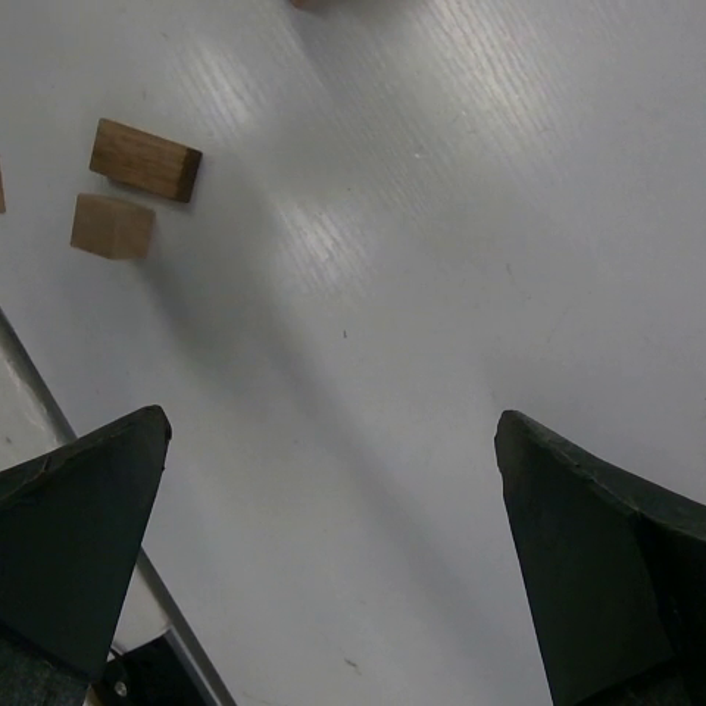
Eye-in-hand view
Input: Cropping away the half of the image without the cube at (112, 227), which half would be kept, left or right?
Output: left
Input: To look directly at the cube at (112, 227), should a person sharing the camera's viewpoint turn left or right?
Output: left
